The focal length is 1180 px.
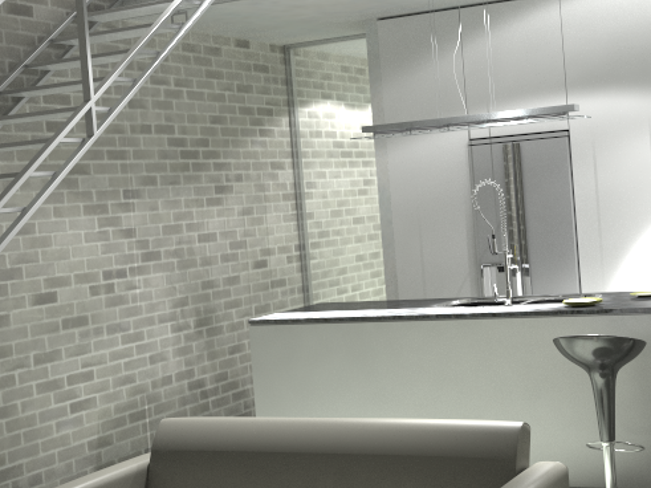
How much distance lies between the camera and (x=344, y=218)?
975 centimetres

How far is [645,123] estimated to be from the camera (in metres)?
7.84

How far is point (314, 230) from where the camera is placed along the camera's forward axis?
9897 millimetres

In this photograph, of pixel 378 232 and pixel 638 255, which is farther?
pixel 378 232

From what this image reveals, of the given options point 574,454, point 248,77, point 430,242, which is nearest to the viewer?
point 574,454

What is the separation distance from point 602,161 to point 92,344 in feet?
11.9

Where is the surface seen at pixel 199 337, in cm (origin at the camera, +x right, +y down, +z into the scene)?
(-91, 68, 867)

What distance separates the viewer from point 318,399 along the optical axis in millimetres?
7025

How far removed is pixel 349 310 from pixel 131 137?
204 cm

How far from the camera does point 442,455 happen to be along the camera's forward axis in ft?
15.7

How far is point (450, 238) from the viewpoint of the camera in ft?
28.2

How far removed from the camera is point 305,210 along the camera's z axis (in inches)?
391

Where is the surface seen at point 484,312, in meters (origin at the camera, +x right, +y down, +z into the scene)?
(0.88, 0.38, 6.48)

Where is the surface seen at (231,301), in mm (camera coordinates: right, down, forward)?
(-710, 438, 9048)

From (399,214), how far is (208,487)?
153 inches

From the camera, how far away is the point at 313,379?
23.1ft

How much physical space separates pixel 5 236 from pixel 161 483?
1.42 metres

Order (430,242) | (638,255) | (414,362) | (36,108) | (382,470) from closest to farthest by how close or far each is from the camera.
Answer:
1. (382,470)
2. (414,362)
3. (36,108)
4. (638,255)
5. (430,242)

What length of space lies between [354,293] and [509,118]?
10.4 ft

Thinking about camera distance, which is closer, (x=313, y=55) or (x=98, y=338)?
(x=98, y=338)

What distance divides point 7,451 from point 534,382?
3064 mm

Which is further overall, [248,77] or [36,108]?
[248,77]

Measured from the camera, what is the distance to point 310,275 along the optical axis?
32.6 feet
